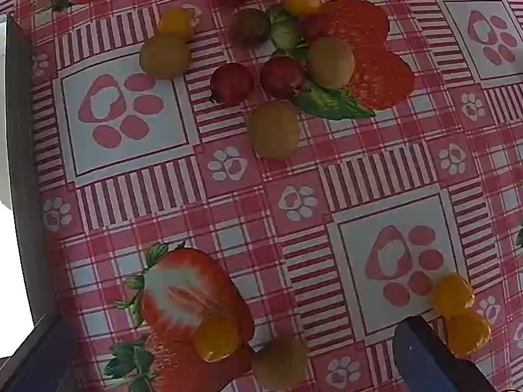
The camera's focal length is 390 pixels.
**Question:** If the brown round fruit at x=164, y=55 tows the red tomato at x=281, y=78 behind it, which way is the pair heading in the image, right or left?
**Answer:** left

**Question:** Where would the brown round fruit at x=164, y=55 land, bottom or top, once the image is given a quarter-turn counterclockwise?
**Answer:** bottom

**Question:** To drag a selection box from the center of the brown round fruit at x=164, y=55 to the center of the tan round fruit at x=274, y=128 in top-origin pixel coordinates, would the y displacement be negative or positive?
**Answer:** positive

